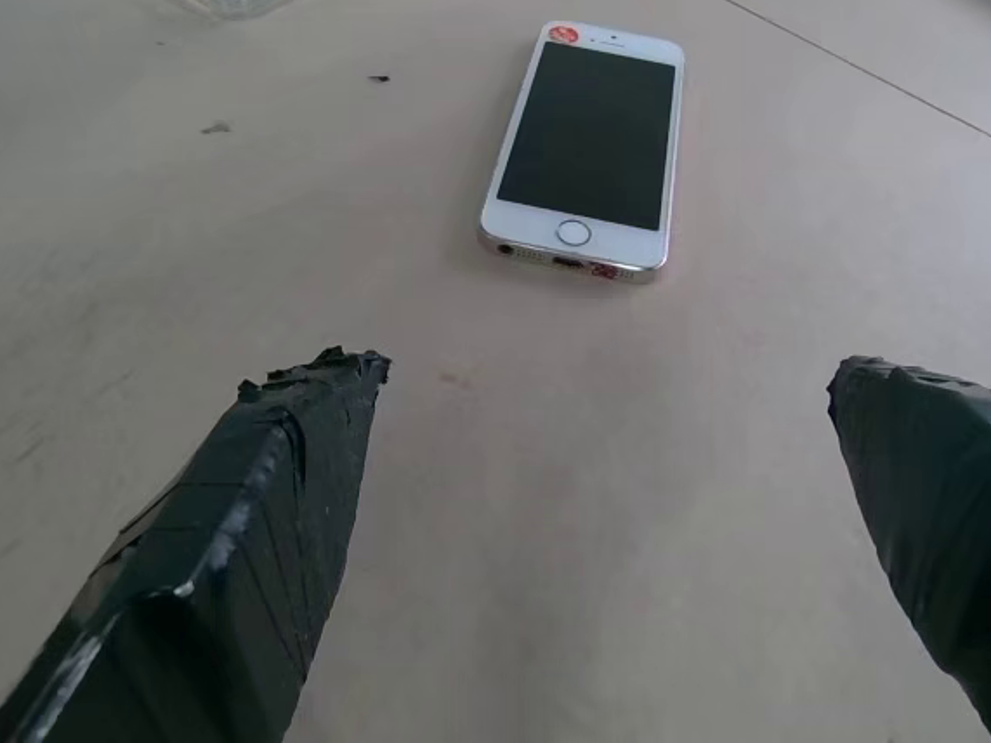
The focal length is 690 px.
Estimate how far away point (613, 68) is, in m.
0.243
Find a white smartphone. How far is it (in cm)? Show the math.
Location: (589, 148)
Opposite edges: (508, 129), (673, 166)
Apparent size = √((673 − 508)² + (166 − 129)²) = 169 px
True size ≈ 5.4 cm
Distance = focal length × true size ÷ apparent size = 690 × 5.4 ÷ 169 = 22.0 cm
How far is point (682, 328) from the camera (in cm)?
18.3
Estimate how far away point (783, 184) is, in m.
0.219
